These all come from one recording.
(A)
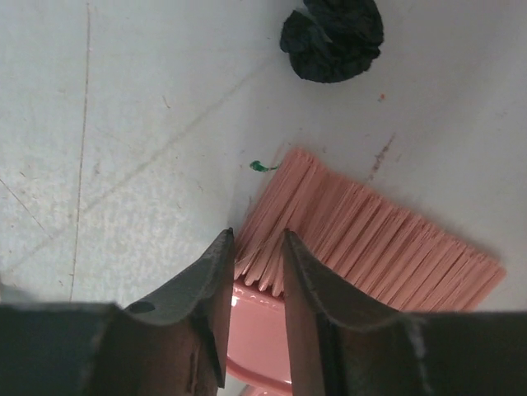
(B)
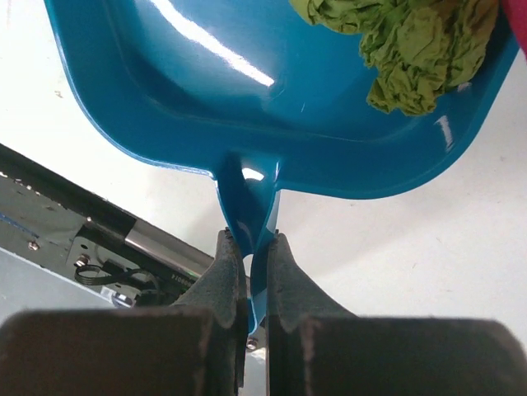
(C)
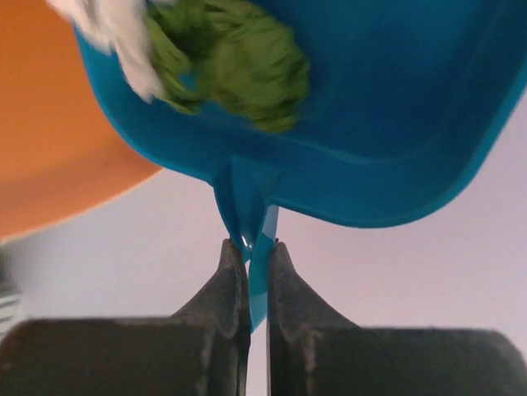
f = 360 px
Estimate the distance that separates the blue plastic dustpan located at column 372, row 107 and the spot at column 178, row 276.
approx. 24.4 cm
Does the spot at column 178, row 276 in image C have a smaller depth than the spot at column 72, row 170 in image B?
no
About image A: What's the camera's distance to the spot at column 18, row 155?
approx. 13.1 cm
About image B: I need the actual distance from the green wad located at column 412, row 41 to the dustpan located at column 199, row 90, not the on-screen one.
approx. 6.8 cm
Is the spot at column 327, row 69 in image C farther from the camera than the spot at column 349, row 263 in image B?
no
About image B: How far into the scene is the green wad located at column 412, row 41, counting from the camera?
approx. 8.5 cm
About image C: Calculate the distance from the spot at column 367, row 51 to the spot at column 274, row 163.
approx. 4.3 cm
